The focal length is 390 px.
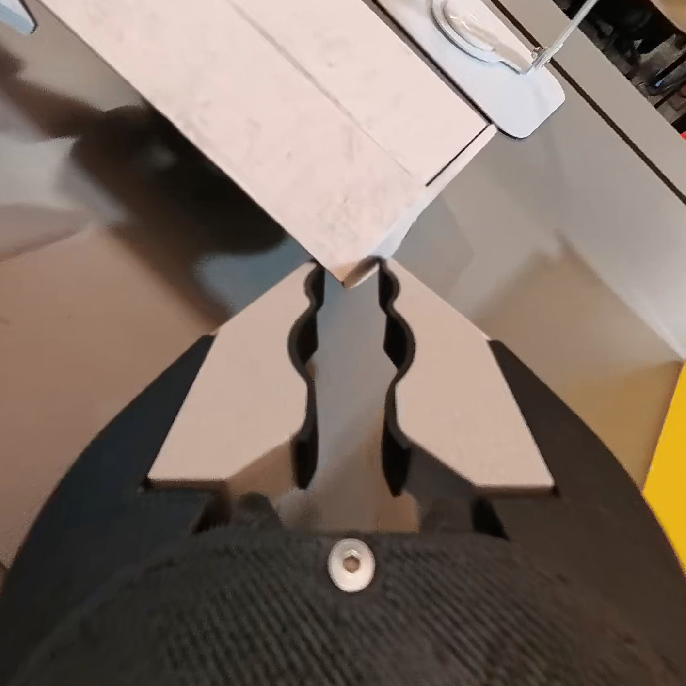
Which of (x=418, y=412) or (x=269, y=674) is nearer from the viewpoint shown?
(x=269, y=674)

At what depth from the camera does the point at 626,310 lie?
0.29 meters

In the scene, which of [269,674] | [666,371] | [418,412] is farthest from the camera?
[666,371]

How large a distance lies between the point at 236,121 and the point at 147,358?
0.09 m

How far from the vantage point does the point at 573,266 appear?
0.934 ft

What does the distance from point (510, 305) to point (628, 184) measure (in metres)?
0.27

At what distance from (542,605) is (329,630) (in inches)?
1.00

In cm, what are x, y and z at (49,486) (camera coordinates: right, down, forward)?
(-8.9, 4.2, 12.8)

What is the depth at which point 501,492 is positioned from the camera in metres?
0.07

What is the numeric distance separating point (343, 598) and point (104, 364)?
5.00 inches

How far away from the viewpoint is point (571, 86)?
406mm

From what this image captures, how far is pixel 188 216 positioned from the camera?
172 mm

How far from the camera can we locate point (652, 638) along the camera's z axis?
2.01 inches

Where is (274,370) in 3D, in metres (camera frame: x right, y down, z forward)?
(-0.015, 0.005, 0.086)

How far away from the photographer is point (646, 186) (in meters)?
0.39

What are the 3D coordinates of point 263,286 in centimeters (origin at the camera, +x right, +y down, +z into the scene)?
(-3.6, -2.7, 17.7)

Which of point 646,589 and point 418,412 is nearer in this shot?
point 646,589

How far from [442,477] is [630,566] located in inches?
1.07

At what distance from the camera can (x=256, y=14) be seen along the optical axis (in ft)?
0.46

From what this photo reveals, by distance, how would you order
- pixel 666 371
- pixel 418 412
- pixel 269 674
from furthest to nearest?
pixel 666 371
pixel 418 412
pixel 269 674

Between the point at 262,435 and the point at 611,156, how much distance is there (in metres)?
0.48

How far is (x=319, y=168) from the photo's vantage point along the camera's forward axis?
5.20 inches
